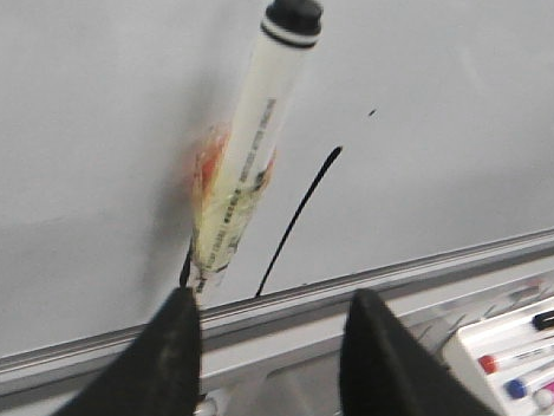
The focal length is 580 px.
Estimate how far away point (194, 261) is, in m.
0.202
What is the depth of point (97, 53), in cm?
15.1
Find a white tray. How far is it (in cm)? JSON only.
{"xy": [510, 329], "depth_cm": 54.1}
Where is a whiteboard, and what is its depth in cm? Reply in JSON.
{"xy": [76, 45], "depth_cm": 14.7}
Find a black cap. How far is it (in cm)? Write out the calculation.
Position in the image: (293, 11)
Endpoints: (272, 3), (320, 21)
Apparent size = √((320 - 272)² + (21 - 3)²) = 51 px
True size ≈ 1.3 cm
Distance from the camera = focal length · true size / apparent size = 580 · 1.3 / 51 = 14.8 cm
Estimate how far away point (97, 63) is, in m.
0.153
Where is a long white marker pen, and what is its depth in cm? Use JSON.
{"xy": [235, 164], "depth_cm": 17.3}
